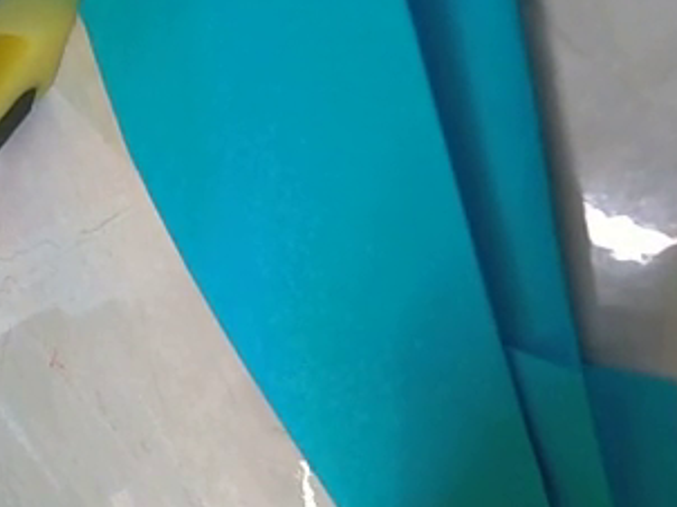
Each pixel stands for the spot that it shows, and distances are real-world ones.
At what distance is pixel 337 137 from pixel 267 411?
0.039 metres

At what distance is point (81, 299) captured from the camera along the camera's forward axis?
0.120m

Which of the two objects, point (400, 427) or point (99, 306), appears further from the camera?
point (99, 306)

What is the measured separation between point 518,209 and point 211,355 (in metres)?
0.051

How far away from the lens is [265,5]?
7.0 cm

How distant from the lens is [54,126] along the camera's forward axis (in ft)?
0.348

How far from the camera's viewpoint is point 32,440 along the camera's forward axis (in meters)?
0.158

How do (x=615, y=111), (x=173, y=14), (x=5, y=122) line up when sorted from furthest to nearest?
(x=5, y=122)
(x=173, y=14)
(x=615, y=111)

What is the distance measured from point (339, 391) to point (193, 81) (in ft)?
0.102

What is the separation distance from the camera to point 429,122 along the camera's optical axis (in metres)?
0.063

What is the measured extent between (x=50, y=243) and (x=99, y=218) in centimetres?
1.6

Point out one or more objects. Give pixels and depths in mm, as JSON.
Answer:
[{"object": "layered paper", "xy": [350, 207], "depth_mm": 72}]

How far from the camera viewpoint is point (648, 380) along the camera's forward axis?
2.36 inches

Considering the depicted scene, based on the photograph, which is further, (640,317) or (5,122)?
(5,122)

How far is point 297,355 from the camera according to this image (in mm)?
86

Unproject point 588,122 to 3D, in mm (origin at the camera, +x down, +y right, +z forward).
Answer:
(-8, 16, 56)

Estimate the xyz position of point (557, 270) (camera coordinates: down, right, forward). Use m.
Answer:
(0.001, 0.015, 0.061)

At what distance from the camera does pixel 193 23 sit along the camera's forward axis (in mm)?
77
